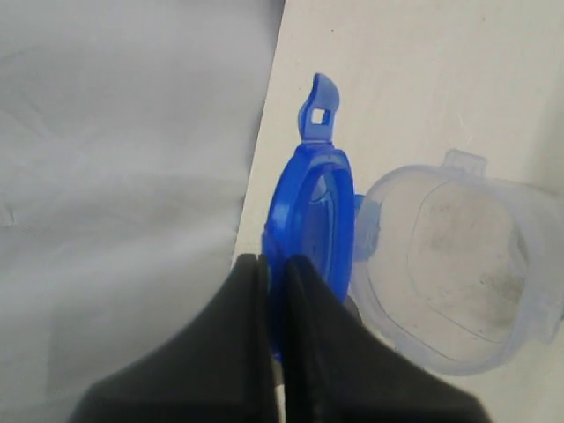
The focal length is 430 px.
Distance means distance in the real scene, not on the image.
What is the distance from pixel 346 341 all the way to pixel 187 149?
0.45m

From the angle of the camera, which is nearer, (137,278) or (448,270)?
(448,270)

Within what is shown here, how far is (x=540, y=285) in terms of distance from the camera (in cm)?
28.8

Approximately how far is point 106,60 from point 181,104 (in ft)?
0.29

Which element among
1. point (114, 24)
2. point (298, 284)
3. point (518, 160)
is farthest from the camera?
point (114, 24)

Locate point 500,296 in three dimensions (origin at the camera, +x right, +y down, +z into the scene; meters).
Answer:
(0.156, 0.074, 0.310)

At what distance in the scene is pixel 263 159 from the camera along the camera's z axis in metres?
0.54

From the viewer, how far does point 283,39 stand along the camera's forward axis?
499 mm

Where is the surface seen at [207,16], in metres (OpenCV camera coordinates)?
(-0.077, -0.187, 0.466)

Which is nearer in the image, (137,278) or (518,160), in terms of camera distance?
(518,160)

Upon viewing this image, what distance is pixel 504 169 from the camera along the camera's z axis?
305mm

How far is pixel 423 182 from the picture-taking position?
358 millimetres

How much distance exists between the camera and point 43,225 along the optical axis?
0.43 m

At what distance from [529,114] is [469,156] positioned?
0.161ft

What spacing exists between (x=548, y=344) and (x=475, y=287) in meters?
0.06

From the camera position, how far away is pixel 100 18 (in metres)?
0.41

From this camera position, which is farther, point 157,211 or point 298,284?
point 157,211

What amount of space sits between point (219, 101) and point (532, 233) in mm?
346

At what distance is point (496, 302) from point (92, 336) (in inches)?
16.55

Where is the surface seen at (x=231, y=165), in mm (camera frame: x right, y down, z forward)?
(-61, -33, 541)

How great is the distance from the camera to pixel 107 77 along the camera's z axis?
0.43 m

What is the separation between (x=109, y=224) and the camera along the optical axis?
0.47 meters

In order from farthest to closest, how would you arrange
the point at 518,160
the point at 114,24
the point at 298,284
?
the point at 114,24 > the point at 518,160 > the point at 298,284
